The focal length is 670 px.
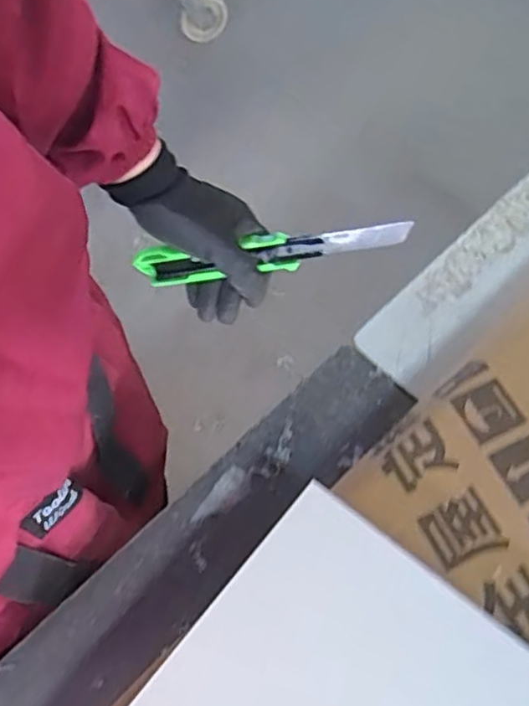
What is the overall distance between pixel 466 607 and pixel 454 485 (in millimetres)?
85

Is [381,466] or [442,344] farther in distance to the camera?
[442,344]

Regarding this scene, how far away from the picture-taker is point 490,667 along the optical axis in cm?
40.1

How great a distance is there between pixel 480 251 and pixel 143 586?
0.423 meters

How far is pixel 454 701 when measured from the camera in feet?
1.331

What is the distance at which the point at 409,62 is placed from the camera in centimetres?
180.2

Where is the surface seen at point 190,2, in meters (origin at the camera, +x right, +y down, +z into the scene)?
(-0.183, -0.862, 1.650)

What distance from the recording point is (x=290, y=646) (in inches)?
17.52

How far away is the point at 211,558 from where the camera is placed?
50.0 cm

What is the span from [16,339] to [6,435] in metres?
0.031

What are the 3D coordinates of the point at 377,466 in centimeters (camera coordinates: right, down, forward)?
(8.2, 8.2, 48.0)

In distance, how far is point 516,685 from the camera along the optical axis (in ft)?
1.291

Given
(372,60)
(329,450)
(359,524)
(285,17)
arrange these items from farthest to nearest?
(372,60)
(285,17)
(329,450)
(359,524)

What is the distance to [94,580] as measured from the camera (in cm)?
49.5

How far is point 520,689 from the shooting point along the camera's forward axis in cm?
39.2

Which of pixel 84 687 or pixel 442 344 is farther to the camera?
pixel 442 344

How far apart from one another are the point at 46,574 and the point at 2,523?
0.147 meters

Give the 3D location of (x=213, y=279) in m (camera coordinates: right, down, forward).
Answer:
(-0.041, -0.058, 0.525)

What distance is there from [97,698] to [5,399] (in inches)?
12.96

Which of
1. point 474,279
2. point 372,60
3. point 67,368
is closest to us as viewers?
point 67,368

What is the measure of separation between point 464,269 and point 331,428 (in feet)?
0.677

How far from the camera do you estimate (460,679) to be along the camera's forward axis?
40.6 cm

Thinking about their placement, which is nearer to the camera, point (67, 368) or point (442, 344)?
point (67, 368)
